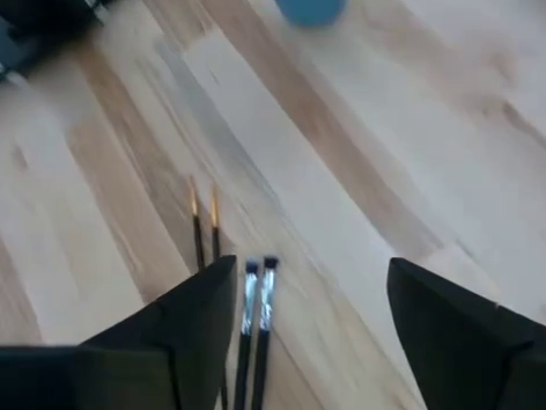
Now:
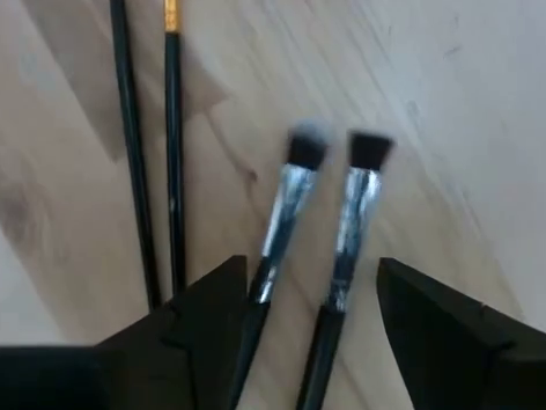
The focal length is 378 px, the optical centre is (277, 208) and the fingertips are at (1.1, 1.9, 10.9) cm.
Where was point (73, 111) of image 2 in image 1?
[178, 257]
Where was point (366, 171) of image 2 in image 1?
[268, 270]
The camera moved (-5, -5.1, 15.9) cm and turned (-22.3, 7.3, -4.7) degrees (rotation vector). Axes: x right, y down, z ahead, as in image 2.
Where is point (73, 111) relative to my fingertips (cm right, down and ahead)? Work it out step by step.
In image 1: (178, 257)
Lens distortion: small
Without the rotation = (178, 257) rotated by (22.3, -7.3, 4.7) degrees = (122, 95)
Parallax in x = 122 − 73 = 49 px
Pixels from centre = 122 − 277 = -155 px
Depth = (focal length × move right − pixels from centre × move ahead) ÷ parallax = (378 × (-5) − (-155) × 15.9) ÷ 49 = (-1890 − (-2464.5)) ÷ 49 = 574.5 ÷ 49 = 11.7 cm
Right of the camera = (x − centre x) × depth ÷ focal length = (73 − 277) × 11.7 ÷ 378 = -6.3 cm
Down from the camera = (y − centre y) × depth ÷ focal length = (111 − 208) × 11.7 ÷ 378 = -3.0 cm
From the fingertips = (right, down, depth) − fingertips = (-6.3, -3.0, 11.7) − (1.1, 1.9, 10.9) = (-7.4, -4.9, 0.8) cm
Between the fingers? no
